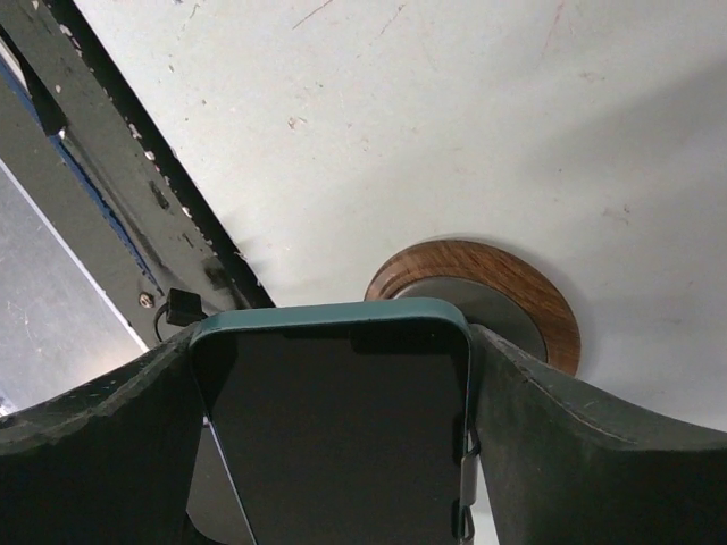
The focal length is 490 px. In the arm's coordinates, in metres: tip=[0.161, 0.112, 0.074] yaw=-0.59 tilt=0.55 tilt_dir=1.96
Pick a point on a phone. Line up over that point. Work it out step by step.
Phone: at (333, 380)
Going straight down, the gripper lands at: (416, 230)
Gap right in the image ≈ 0.009 m (measured in the arm's xy plane; from this camera angle, the point appears left of the landing spot)
Gap up in the image ≈ 0.003 m
Image right, in the arm's axes = (cos(yaw), sin(yaw)) = (cos(-0.59), sin(-0.59)) = (0.831, -0.556)
Image up, in the arm's axes = (-sin(yaw), cos(yaw)) = (0.556, 0.831)
Move = gap right · image right + gap up · image up = 0.009 · (0.831, -0.556) + 0.003 · (0.556, 0.831) = (0.009, -0.003) m
Target = tip + move = (0.161, 0.112) + (0.009, -0.003) = (0.170, 0.109) m
Length of the move = √(0.009² + (-0.003)²) = 0.009 m
Lined up before moving (within 0.02 m)? 0.009 < 0.02, so yes
